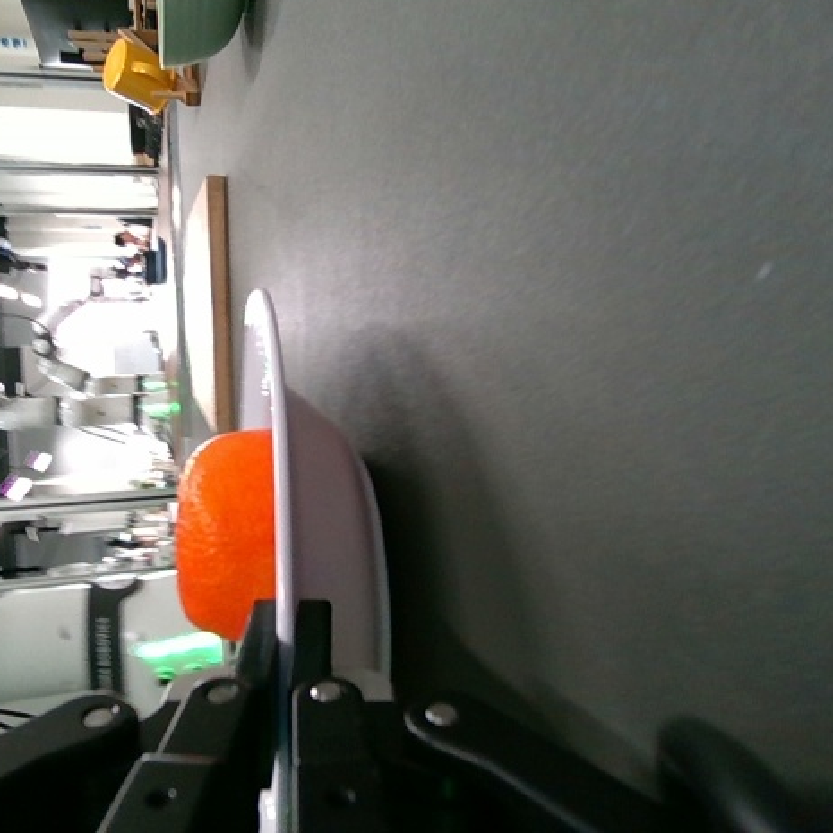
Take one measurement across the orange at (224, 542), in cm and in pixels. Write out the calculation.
Physical size ≈ 5.9 cm
Edge pixels: (224, 434), (224, 636)
Apparent size = 636 − 434 = 202 px
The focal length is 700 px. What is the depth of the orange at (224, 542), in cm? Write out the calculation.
Distance = focal length × physical size ÷ apparent size = 700 × 5.9 ÷ 202 = 20.4 cm
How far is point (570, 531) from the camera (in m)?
0.128
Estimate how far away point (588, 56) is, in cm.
11.6
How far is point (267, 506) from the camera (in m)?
0.189
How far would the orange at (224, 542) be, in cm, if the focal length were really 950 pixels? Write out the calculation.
Distance = focal length × physical size ÷ apparent size = 950 × 5.9 ÷ 202 = 27.7 cm
